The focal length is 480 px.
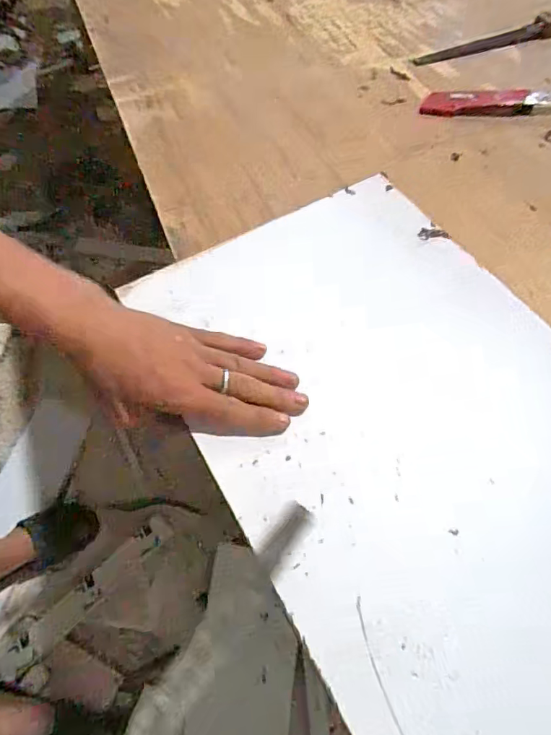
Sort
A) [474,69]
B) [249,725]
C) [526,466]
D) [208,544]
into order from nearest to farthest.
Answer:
[474,69] < [526,466] < [249,725] < [208,544]

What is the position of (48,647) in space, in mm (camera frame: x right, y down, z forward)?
(-440, 535, 977)

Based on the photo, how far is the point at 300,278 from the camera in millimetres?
459

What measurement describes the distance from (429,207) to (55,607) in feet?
3.365

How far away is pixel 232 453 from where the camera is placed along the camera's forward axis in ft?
1.212

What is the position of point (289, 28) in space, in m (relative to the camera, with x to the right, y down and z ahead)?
(0.022, -0.515, 0.681)

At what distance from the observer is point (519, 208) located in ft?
1.667

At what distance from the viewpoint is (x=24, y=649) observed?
38.10 inches

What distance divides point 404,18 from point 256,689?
3.829 feet

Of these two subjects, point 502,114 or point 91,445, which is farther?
point 91,445

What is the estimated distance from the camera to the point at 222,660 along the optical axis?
96.7 cm

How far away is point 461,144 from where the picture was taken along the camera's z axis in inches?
21.61

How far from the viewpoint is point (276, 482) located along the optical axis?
359 millimetres

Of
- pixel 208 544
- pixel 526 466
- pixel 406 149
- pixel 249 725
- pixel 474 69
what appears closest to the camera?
pixel 406 149

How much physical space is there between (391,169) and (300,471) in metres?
0.365

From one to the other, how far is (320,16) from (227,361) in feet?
2.004

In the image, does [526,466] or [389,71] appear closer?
[389,71]

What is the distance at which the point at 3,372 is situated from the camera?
126.9cm

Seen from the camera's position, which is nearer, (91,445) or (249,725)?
(249,725)

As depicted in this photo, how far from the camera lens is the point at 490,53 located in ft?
2.062

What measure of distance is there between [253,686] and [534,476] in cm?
63.4

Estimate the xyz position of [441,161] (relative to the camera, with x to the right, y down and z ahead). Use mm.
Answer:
(192, -240, 539)

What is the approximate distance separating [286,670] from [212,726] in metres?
0.162
